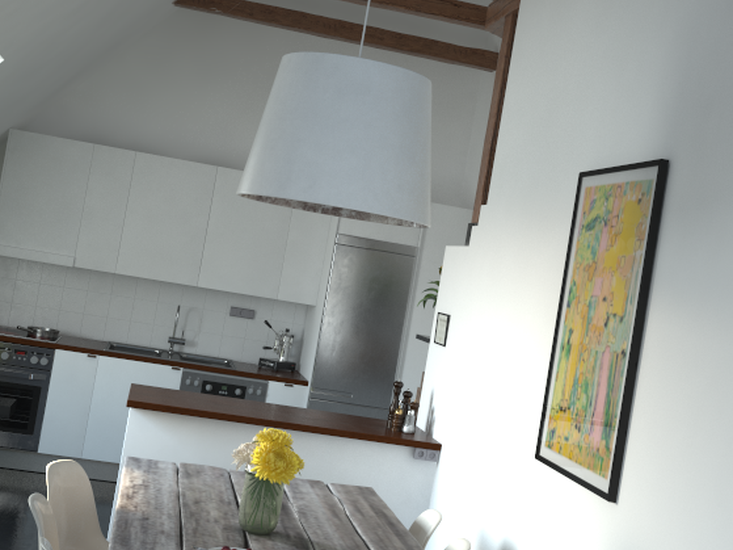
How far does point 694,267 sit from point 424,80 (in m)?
1.11

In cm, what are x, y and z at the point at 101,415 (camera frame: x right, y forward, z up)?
(-187, 827, -99)

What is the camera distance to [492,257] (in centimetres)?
592

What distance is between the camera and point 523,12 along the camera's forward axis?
6.09 meters

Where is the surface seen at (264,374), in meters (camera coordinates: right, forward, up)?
(-0.74, 8.45, -0.72)

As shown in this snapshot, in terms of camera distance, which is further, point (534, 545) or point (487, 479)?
point (487, 479)

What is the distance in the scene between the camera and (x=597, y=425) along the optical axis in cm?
415

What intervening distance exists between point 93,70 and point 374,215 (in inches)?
195

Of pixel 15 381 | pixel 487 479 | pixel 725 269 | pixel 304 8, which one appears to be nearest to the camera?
pixel 725 269

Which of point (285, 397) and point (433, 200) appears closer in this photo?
point (285, 397)

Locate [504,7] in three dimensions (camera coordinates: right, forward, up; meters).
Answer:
(0.78, 6.54, 1.52)

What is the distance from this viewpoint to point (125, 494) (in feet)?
14.5

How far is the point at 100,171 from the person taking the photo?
849cm

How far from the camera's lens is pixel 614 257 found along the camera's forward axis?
424 centimetres

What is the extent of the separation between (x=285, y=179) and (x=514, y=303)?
6.27 ft

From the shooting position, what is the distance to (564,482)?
4.45 metres

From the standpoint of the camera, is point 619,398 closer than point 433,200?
Yes

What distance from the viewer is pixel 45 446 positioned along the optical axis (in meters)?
8.21

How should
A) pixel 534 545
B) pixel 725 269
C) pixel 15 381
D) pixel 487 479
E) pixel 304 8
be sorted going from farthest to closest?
pixel 304 8, pixel 15 381, pixel 487 479, pixel 534 545, pixel 725 269

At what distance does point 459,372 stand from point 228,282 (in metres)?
2.95

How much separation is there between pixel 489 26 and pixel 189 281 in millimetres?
3092

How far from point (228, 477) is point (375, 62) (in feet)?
6.92

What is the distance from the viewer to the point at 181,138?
904cm
